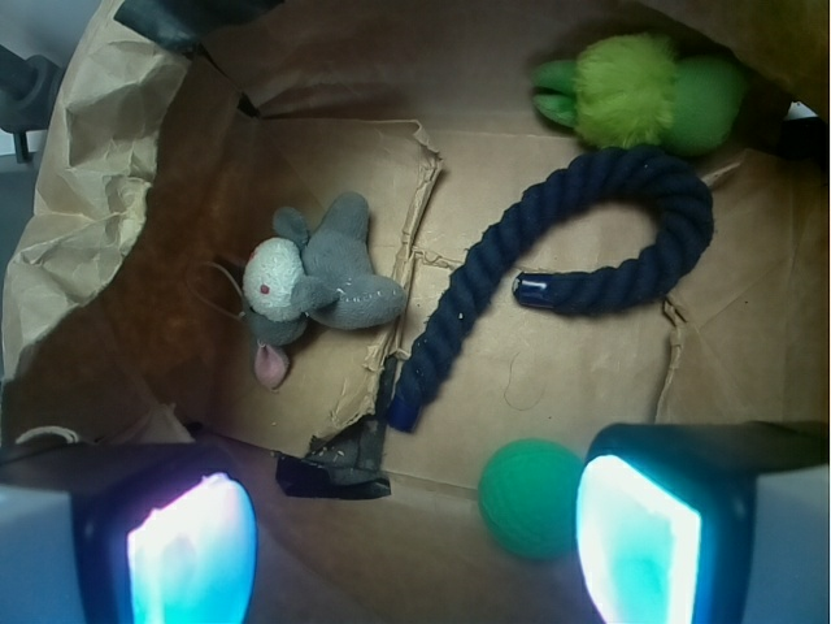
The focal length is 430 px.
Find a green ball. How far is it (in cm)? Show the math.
Pixel: (530, 497)
Edge pixels: (520, 555), (535, 440)
Span in pixels = √((535 - 520)² + (555 - 440)²) = 116 px
Physical span ≈ 3.9 cm
Depth = focal length × physical span / span in pixels = 430 × 3.9 / 116 = 14.5 cm
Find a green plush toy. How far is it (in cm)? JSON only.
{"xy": [644, 91], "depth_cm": 14.8}
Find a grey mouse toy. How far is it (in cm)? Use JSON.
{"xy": [312, 281], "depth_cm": 15.2}
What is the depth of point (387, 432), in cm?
18.3
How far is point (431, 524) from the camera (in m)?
0.176
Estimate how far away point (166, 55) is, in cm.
9.8
